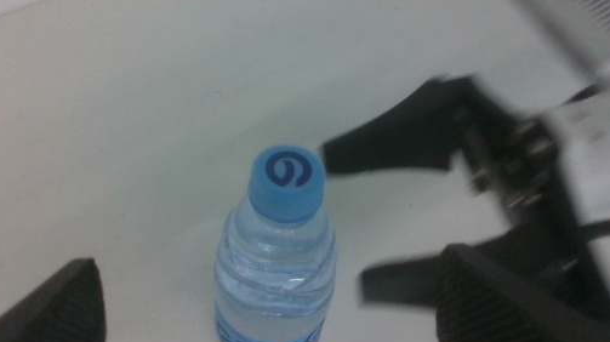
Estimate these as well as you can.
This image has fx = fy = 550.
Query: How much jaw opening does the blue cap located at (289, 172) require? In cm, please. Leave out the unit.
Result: 3.0
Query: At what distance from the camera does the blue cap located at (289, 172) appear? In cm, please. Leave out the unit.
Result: 22.7
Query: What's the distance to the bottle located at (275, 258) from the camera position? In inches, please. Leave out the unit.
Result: 9.8
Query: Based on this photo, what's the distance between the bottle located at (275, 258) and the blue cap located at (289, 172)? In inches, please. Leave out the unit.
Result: 1.8
